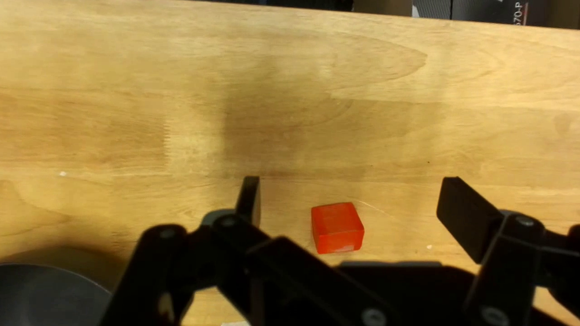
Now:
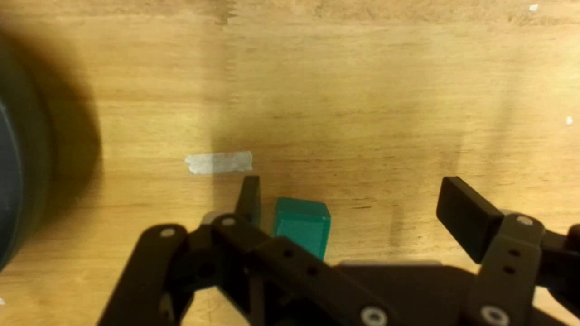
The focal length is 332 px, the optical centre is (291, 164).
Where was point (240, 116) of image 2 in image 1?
hidden
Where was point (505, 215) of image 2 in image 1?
on the gripper
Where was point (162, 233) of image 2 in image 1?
on the gripper
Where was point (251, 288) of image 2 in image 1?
on the gripper
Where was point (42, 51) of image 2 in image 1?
hidden
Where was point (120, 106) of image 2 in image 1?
hidden
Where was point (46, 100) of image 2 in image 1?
hidden
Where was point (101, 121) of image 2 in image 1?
hidden
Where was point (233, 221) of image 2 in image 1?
on the gripper
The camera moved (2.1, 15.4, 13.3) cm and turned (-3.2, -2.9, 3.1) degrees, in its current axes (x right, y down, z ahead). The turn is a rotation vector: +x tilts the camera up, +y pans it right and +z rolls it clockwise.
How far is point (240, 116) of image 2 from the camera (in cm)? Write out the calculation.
Same point in image 1: hidden, so can't triangulate
Estimated depth ≈ 20.3 cm
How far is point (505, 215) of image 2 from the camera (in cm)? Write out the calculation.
Same point in image 1: it moves with the camera, so can't triangulate
Estimated depth ≈ 12.3 cm
